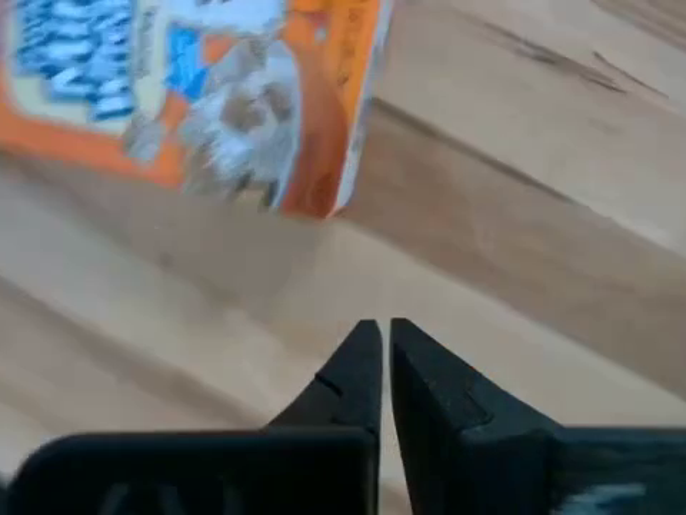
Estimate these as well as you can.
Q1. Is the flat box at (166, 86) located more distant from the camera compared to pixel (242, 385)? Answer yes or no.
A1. no

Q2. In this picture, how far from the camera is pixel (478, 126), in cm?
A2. ~15.6 cm

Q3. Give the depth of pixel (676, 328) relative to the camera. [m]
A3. ~0.161 m

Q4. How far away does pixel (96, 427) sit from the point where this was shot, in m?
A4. ~0.201 m

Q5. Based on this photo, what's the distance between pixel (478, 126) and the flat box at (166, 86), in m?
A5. ~0.098 m

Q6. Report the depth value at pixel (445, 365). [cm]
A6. ~7.9 cm

